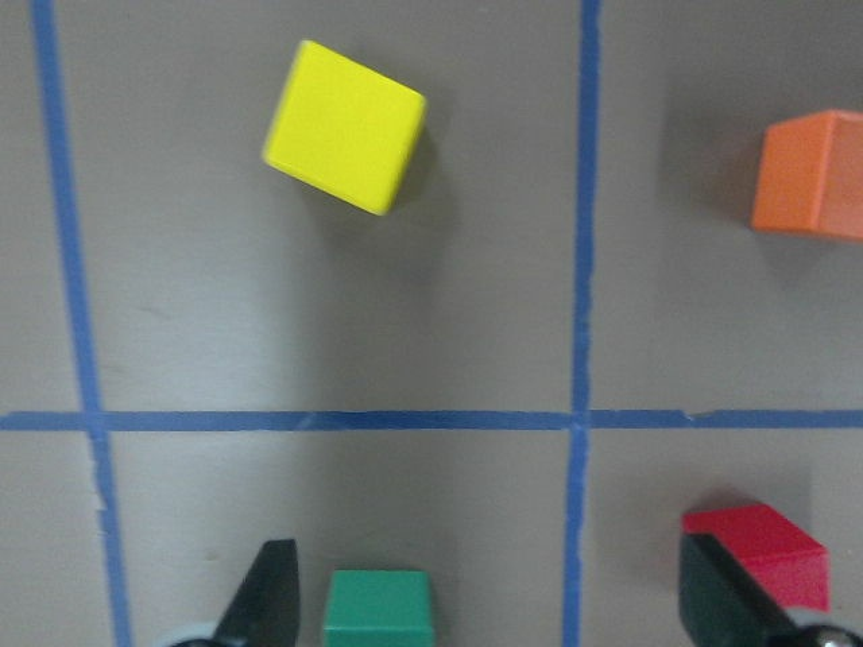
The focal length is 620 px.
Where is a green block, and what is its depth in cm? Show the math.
Pixel: (375, 607)
Endpoints: (328, 608), (429, 608)
Span in the image = 429 − 328 = 101 px
Physical span ≈ 5.3 cm
Depth = focal length × physical span / span in the image = 620 × 5.3 / 101 = 32.5 cm
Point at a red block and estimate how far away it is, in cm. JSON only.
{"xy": [780, 556], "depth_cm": 32.2}
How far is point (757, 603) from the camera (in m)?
0.113
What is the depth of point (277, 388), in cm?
34.4
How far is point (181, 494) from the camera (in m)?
0.353
